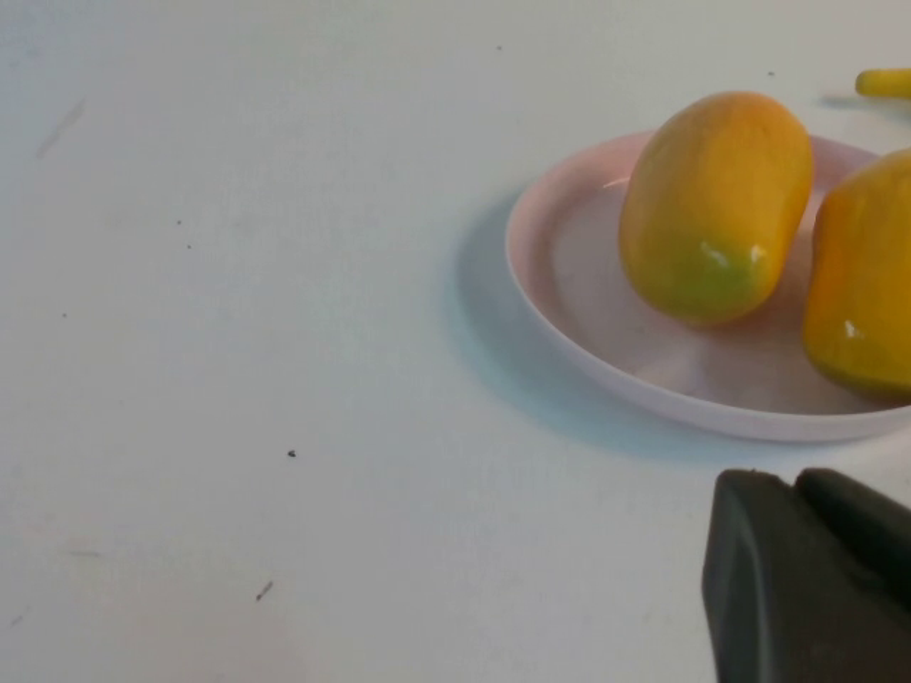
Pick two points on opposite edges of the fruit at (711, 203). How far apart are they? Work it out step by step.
Actual size ≈ 6.3 cm
Endpoints: (632, 174), (793, 234)
Size in pixels = √((793 - 632)² + (234 - 174)²) = 172 px
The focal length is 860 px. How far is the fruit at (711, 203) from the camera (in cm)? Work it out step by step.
Distance from the camera = focal length × actual size / size in pixels = 860 × 6.3 / 172 = 31.5 cm
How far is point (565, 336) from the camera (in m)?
0.299
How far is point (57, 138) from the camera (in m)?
0.453
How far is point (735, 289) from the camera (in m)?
0.281
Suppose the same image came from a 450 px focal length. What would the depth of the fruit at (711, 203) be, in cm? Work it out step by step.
Distance from the camera = focal length × actual size / size in pixels = 450 × 6.3 / 172 = 16.5 cm
